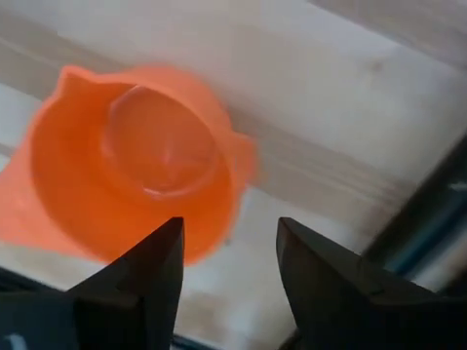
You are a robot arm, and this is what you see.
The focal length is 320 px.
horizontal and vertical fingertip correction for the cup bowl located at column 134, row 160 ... Left: 5 cm, up: 1 cm
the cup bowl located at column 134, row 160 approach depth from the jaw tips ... 6 cm
